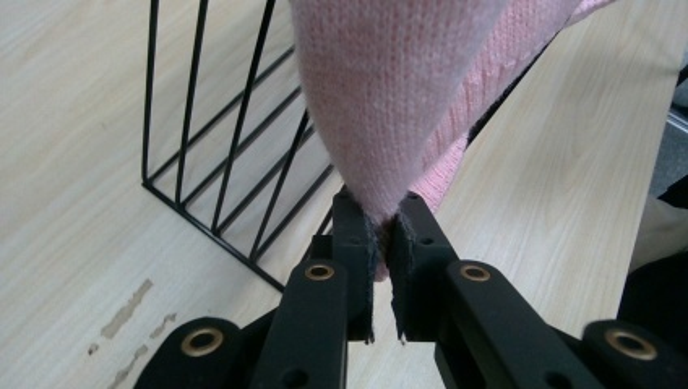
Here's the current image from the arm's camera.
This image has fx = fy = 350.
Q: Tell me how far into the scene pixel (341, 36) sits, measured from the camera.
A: Approx. 2.7 inches.
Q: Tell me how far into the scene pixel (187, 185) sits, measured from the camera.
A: Approx. 10.1 inches.
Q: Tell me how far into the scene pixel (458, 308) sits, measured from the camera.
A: Approx. 2.7 inches.
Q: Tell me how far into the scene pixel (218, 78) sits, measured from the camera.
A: Approx. 11.6 inches.
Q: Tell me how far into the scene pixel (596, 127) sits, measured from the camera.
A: Approx. 13.1 inches.
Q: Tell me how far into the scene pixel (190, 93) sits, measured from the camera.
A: Approx. 7.3 inches.
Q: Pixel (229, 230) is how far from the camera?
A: Approx. 9.7 inches.
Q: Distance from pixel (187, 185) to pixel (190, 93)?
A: Approx. 3.6 inches.
